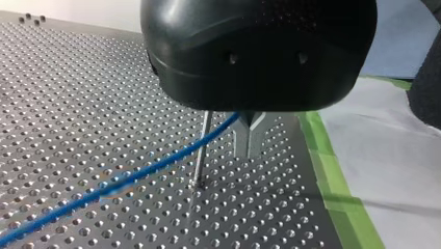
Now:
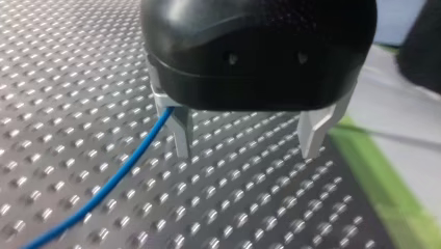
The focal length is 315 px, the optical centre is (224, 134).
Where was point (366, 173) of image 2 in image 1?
out of view
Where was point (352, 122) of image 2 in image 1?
[347, 190]
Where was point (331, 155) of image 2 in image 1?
[324, 235]
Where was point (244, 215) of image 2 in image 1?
out of view
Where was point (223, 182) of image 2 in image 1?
out of view
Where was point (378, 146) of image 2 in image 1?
[370, 219]
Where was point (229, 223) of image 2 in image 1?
out of view
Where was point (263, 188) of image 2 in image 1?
out of view
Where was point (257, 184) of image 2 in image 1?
out of view
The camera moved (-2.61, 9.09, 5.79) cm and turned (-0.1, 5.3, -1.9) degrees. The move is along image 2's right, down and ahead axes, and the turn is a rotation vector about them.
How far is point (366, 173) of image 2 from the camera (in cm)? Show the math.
Match in image 1: out of view, so can't triangulate
Estimated depth ~ 28.0 cm
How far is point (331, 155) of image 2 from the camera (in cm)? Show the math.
Match in image 1: (324, 235)
Lens distortion: small
Without the rotation = (324, 235) rotated by (0.1, -5.3, 1.9) degrees = (289, 235)
Parallax in y = 235 - 155 = 80 px
Pixels from centre = 235 - 134 = 101 px
Depth = (focal length * move down - pixels from centre * move ahead) / parallax = (315 * 9.09 - 101 * 5.79) / 80 = (2863.35 - 584.79) / 80 = 2278.56 / 80 = 28.5 cm
